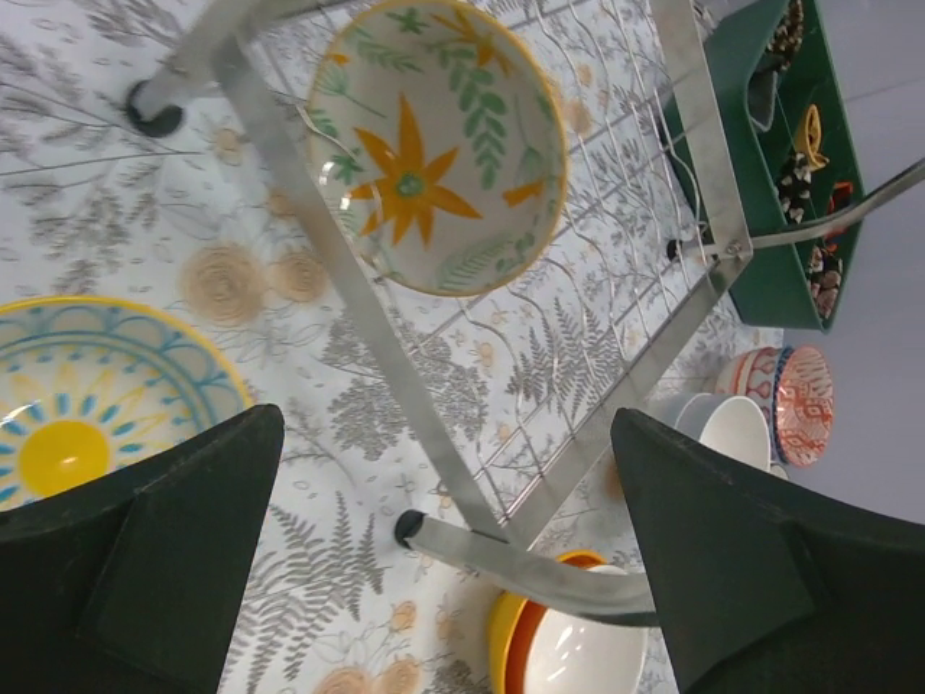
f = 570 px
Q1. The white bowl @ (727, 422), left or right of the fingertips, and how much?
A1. right 0.229 m

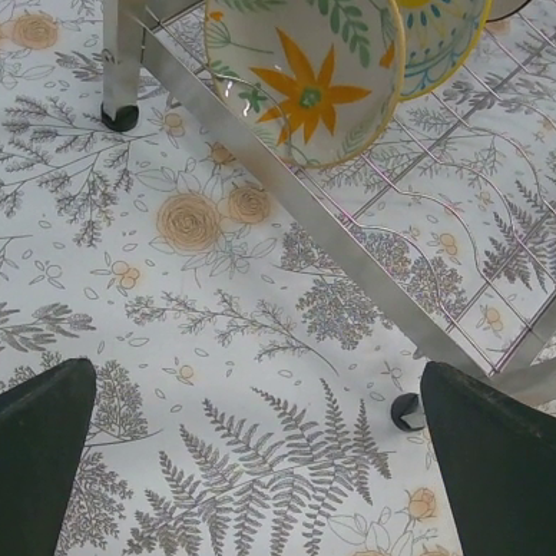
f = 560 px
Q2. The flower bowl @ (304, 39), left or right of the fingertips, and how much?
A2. right 0.024 m

